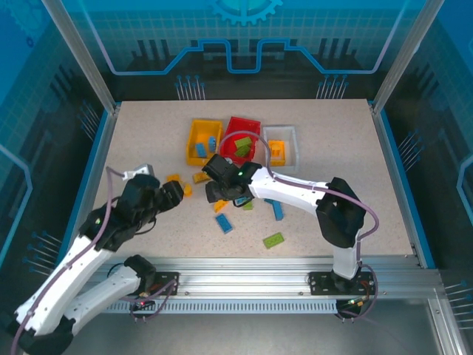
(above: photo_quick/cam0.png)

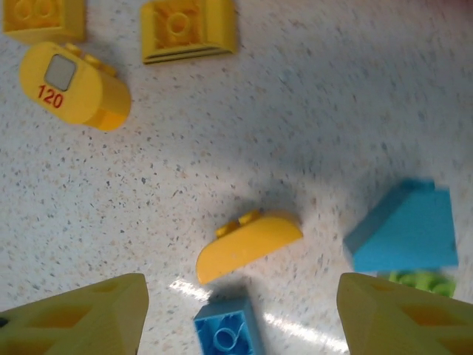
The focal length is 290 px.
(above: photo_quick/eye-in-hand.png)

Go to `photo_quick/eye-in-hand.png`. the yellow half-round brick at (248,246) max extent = 6 centimeters.
